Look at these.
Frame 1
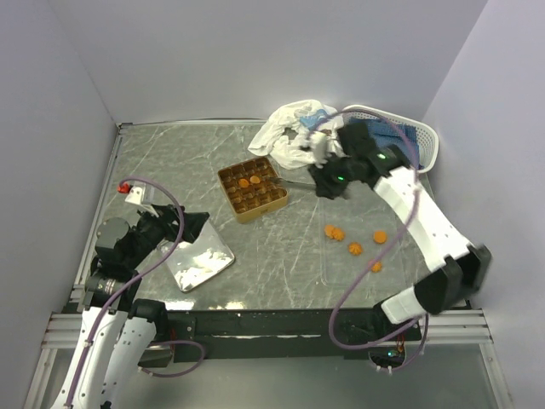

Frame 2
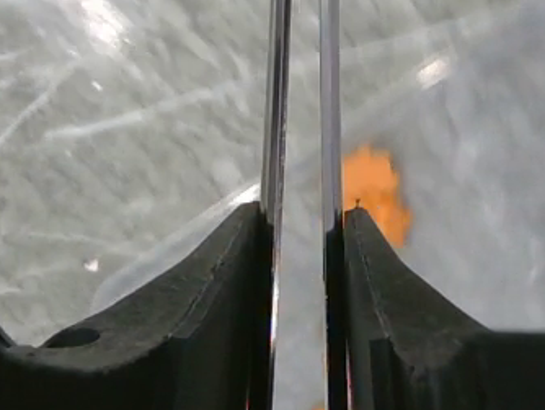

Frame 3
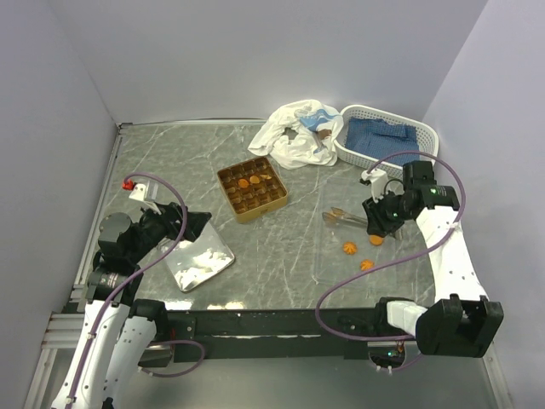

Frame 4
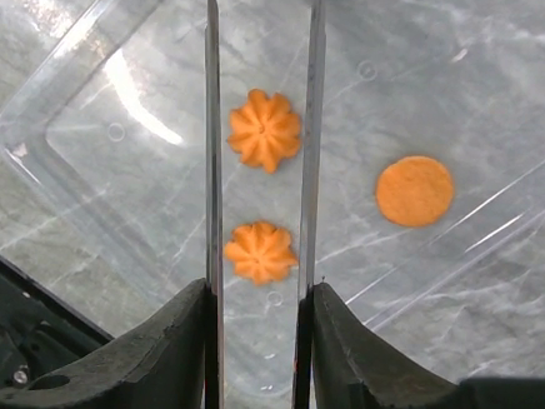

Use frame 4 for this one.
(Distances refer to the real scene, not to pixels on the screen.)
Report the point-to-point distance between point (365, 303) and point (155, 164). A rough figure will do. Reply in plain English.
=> Looks like 16 centimeters.
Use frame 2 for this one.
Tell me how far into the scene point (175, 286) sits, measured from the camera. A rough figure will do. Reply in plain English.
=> That's 10 centimeters.
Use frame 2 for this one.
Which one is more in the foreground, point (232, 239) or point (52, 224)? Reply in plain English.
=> Point (232, 239), I think.
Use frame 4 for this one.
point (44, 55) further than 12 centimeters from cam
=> yes
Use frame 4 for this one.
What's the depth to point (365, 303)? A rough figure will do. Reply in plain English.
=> Close to 31 centimeters.
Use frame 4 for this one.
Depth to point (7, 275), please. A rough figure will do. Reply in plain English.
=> About 33 centimeters.
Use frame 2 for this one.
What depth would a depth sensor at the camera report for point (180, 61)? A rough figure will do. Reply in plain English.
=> Its depth is about 36 centimeters.
